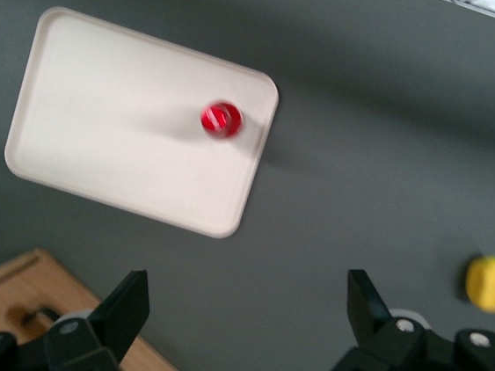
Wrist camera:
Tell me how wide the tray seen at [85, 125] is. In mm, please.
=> 273
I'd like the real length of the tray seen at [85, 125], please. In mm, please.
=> 389
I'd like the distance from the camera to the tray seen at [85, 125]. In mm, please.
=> 531
